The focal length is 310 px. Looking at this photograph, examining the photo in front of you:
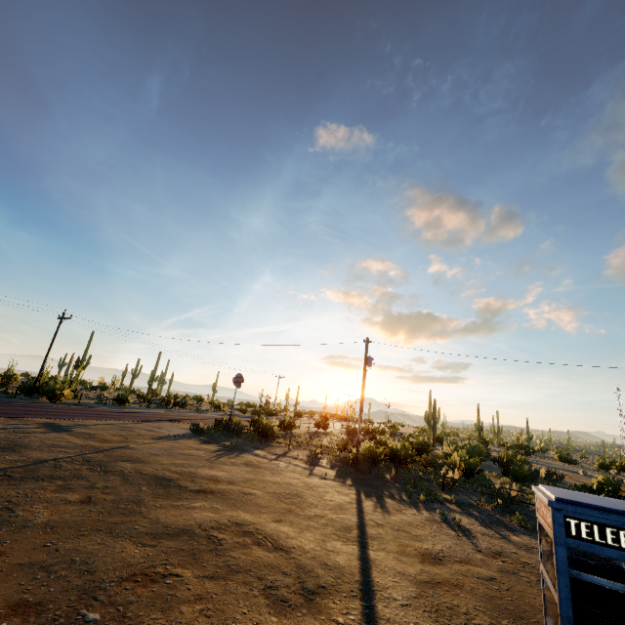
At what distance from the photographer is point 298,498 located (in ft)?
36.1

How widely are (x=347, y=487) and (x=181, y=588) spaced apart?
32.3ft

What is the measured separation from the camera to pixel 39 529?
21.0 ft

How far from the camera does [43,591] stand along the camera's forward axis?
4668mm

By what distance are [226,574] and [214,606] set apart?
3.26 feet

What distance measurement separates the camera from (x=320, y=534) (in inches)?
324

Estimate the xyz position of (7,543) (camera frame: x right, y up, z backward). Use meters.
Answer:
(-5.65, -4.28, -5.79)

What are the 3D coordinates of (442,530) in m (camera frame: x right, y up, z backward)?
(4.18, -7.00, -10.02)

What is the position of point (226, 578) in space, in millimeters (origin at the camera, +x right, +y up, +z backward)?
(-1566, -4823, -5664)

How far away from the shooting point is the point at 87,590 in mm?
4801

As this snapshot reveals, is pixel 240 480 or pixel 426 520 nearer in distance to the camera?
pixel 426 520

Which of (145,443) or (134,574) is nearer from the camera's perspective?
(134,574)

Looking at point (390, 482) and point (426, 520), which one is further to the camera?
point (390, 482)

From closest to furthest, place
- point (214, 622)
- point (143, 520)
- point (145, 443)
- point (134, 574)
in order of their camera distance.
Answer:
1. point (214, 622)
2. point (134, 574)
3. point (143, 520)
4. point (145, 443)

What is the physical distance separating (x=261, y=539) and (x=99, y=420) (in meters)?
19.2

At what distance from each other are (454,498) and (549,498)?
14.4 metres

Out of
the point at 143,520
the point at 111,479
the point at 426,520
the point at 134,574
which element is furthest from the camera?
the point at 426,520

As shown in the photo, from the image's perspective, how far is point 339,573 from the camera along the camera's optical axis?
6.36 metres

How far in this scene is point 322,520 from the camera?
30.5 feet

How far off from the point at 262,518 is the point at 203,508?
1.67m

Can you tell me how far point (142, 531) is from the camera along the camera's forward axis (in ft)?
22.6

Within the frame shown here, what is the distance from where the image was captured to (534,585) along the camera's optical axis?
7.34 meters

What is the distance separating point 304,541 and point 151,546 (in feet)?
11.2
